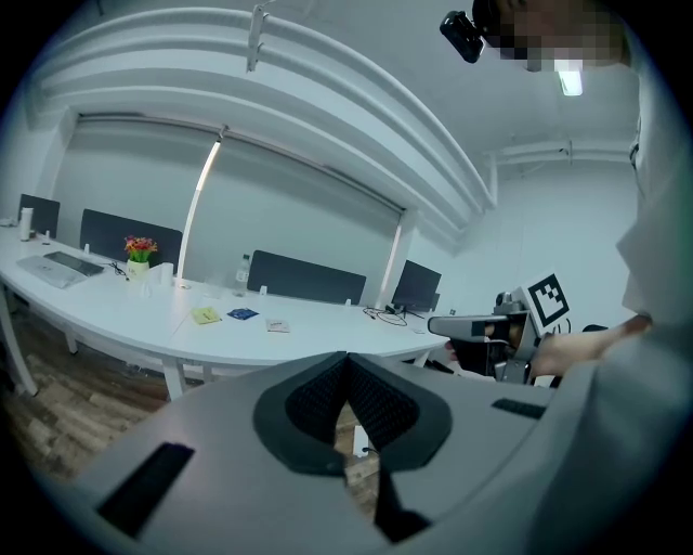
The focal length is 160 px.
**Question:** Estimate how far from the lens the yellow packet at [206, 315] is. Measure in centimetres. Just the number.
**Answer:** 46.5

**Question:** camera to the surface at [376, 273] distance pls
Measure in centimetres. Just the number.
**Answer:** 163.1

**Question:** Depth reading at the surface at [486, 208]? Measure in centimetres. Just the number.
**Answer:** 162.9

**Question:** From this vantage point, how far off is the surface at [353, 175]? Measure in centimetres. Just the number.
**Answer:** 125.4

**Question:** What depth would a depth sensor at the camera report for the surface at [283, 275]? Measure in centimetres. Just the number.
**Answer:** 93.7

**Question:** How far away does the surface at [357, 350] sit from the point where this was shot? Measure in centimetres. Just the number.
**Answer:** 60.5

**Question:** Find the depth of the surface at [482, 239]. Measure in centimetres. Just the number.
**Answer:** 169.7

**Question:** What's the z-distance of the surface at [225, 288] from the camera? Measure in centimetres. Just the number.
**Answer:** 78.9

